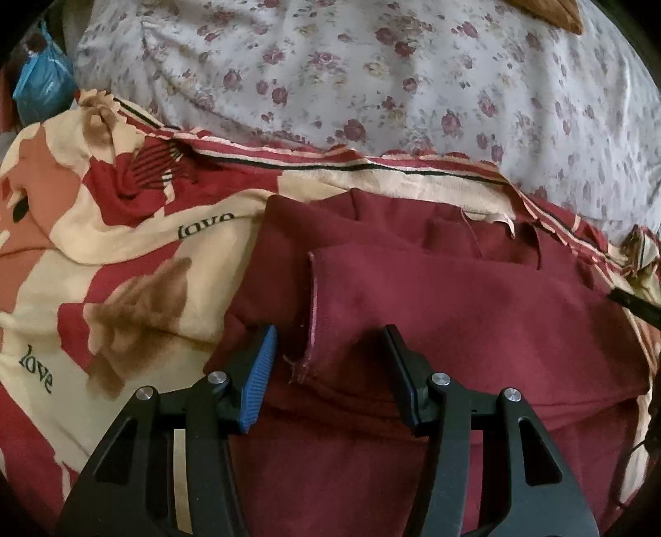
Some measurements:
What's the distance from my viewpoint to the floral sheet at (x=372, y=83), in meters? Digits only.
0.219
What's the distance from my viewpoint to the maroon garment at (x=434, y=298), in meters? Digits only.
0.128
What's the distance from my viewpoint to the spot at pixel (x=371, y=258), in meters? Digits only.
0.132
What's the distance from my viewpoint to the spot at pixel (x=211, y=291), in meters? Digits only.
0.150
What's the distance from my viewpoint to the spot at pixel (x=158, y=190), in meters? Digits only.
0.219
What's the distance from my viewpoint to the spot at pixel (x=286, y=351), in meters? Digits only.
0.108
